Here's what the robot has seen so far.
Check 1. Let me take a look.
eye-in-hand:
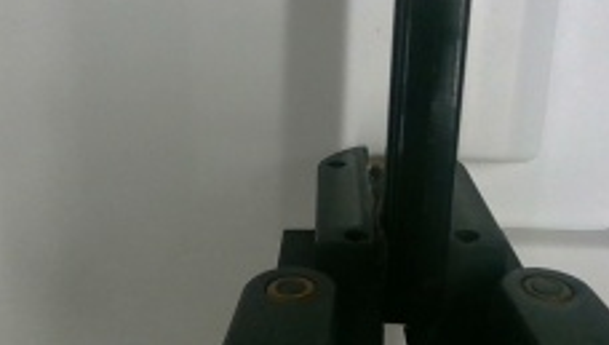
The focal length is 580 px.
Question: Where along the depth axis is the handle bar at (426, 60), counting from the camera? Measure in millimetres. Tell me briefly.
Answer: Roughly 74 millimetres.

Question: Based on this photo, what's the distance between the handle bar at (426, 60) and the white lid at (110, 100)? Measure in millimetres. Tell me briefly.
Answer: The distance is about 126 millimetres.

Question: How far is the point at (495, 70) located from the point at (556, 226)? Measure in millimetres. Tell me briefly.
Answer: Around 52 millimetres.

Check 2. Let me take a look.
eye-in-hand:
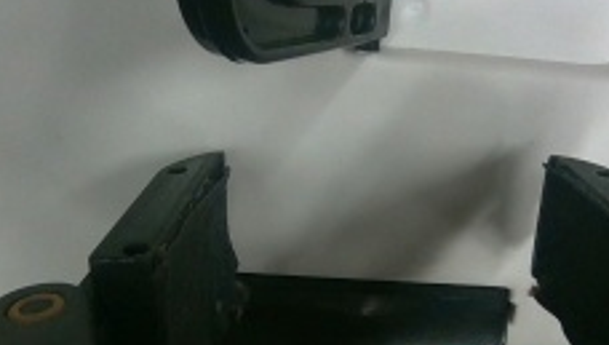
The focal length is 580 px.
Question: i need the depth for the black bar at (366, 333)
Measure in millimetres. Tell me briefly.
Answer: Close to 117 millimetres.

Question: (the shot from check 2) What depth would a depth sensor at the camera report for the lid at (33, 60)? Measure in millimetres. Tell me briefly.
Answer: Estimated at 101 millimetres.

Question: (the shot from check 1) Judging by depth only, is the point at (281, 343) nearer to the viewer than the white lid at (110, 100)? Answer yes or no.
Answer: Yes.

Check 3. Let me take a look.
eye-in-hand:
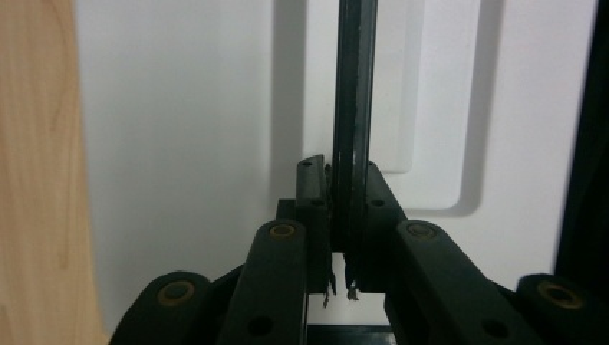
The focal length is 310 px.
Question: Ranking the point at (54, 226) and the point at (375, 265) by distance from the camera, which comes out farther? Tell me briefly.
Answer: The point at (54, 226) is more distant.

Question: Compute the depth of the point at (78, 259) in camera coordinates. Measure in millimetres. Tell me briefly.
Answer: 266 millimetres, roughly.

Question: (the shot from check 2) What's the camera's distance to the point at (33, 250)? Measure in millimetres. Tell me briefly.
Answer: 114 millimetres.

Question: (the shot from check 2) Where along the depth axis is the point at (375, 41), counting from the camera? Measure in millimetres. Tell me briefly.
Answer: Somewhere near 100 millimetres.

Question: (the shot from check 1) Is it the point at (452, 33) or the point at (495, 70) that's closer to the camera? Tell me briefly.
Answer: Should be the point at (452, 33).

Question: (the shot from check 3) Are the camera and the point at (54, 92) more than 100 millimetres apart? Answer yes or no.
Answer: Yes.

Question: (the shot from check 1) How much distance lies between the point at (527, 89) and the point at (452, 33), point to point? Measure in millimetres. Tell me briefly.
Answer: Looks like 103 millimetres.

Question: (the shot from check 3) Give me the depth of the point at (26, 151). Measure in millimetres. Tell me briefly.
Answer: Roughly 250 millimetres.

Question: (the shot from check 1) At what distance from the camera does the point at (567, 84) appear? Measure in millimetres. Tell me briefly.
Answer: The point at (567, 84) sits about 164 millimetres away.

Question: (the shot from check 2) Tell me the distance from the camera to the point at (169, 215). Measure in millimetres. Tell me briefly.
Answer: Looks like 76 millimetres.

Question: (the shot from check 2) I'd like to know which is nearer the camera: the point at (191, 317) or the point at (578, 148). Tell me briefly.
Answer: Closer: the point at (191, 317)

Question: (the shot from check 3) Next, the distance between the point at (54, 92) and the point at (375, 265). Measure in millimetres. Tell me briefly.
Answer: That's roughly 284 millimetres.

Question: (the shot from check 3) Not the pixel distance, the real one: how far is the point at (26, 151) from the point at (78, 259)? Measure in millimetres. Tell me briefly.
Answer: Around 98 millimetres, point to point.

